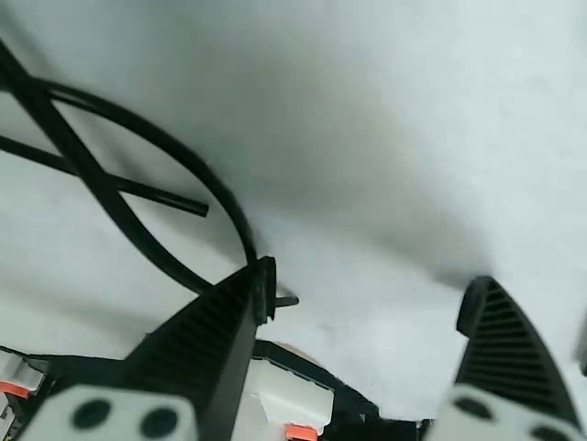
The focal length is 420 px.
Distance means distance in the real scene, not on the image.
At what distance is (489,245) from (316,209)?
0.146 feet

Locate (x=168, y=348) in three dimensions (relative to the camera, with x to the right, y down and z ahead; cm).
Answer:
(-2.6, 2.9, 9.1)

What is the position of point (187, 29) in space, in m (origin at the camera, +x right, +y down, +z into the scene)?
(-0.019, -0.035, 0.078)

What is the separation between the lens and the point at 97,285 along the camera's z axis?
0.584ft

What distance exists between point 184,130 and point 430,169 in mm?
57

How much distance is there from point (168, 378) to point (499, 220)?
0.268 ft

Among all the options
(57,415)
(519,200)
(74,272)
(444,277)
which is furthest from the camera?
(74,272)

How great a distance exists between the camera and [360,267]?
4.98 inches

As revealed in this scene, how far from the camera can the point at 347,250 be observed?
121mm

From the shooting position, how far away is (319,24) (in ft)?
0.24

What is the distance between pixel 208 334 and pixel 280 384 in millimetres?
104

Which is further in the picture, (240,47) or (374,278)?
(374,278)

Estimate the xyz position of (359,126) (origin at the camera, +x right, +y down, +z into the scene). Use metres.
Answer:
(0.015, -0.018, 0.087)

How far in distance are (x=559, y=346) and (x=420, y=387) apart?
0.243 ft

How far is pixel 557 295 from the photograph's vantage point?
0.12m

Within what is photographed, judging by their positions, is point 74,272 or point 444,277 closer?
point 444,277

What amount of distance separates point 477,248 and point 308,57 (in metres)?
0.07

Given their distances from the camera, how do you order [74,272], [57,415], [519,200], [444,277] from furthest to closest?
1. [74,272]
2. [444,277]
3. [519,200]
4. [57,415]

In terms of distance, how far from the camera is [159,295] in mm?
174

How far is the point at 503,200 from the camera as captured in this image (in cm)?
9.4

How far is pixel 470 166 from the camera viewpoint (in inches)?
3.52

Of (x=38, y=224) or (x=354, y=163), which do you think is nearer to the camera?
(x=354, y=163)

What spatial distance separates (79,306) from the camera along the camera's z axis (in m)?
0.20
